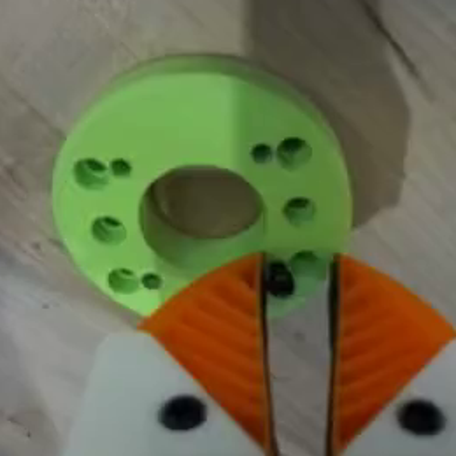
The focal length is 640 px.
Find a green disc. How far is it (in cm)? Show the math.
Location: (190, 113)
Edge pixels: (53, 188), (347, 184)
Size in the image = √((347 − 53)² + (188 − 184)²) = 294 px
True size ≈ 8.4 cm
Distance from the camera = focal length × true size / size in the image = 640 × 8.4 / 294 = 18.3 cm
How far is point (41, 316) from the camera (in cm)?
23.5
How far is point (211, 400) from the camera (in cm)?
14.8
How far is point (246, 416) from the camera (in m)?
0.143
